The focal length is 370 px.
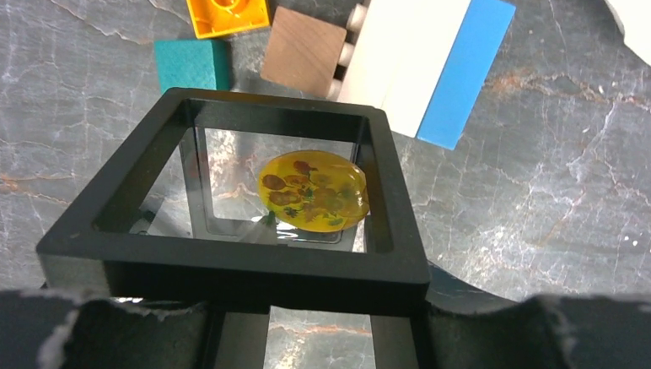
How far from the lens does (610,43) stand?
183 millimetres

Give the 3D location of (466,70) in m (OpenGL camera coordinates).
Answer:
(0.060, 0.048, -0.154)

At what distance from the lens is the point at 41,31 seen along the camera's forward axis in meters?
0.170

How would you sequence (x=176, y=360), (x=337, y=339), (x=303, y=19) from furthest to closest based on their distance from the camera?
(x=337, y=339) > (x=303, y=19) > (x=176, y=360)

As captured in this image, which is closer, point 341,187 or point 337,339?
point 341,187

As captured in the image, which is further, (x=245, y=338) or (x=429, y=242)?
(x=429, y=242)

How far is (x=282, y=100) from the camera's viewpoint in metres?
0.131

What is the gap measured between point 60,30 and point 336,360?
0.244 meters

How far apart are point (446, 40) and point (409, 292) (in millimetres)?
115

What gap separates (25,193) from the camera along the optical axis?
196 millimetres

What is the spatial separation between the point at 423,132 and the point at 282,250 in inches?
4.20

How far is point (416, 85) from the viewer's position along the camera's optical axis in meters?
0.155

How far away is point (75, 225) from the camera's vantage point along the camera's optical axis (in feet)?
0.255

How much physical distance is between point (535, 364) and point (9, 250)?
26.5cm

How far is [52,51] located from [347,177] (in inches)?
6.40

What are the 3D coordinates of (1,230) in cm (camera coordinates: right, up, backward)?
(-18.2, -2.5, -20.2)

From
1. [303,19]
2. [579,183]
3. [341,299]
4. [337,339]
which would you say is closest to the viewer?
[341,299]

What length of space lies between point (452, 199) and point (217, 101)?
0.142m

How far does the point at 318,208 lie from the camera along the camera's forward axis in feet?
0.354

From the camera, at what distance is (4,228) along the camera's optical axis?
202 mm

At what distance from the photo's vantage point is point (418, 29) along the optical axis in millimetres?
148

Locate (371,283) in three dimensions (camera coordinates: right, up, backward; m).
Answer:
(0.009, -0.020, -0.074)

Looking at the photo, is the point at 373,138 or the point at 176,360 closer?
the point at 176,360
